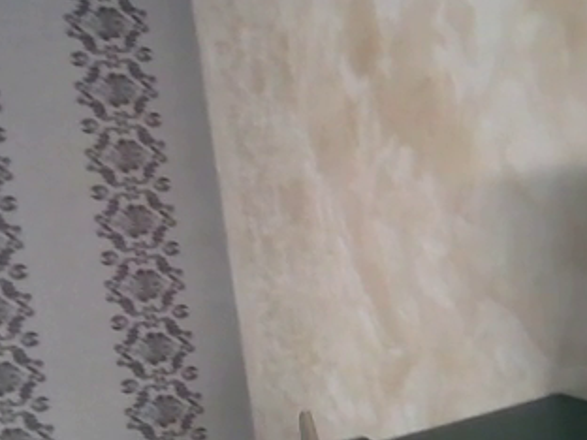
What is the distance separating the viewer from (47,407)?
66.8 centimetres

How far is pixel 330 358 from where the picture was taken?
16.27 inches

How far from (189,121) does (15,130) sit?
14.9cm

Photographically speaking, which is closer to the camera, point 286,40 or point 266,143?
point 286,40

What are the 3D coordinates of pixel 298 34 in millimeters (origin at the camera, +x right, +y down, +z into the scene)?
(3, -96, 385)

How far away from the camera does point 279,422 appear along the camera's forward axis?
55.4cm

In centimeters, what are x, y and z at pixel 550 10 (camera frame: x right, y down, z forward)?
(6.7, -5.4, 18.8)

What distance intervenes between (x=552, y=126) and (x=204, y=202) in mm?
529

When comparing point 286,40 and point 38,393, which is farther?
point 38,393

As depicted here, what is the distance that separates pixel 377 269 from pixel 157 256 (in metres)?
0.40

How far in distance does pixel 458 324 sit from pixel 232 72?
326 millimetres

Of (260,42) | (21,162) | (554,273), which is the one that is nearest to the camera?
(554,273)

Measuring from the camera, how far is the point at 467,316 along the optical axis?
0.834 ft

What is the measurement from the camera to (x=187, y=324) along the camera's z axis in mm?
699

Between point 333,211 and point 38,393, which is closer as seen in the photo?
point 333,211

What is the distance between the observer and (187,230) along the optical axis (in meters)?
0.70

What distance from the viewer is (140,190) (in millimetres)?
686

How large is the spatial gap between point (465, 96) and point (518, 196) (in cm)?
4.0

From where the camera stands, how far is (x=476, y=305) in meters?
0.25

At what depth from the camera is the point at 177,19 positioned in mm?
689

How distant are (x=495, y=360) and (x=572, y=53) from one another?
0.11 m

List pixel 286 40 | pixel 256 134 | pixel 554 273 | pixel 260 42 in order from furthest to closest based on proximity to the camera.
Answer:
pixel 256 134 > pixel 260 42 > pixel 286 40 > pixel 554 273

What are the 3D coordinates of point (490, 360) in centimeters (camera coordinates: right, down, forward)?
(6.6, 4.7, 24.4)
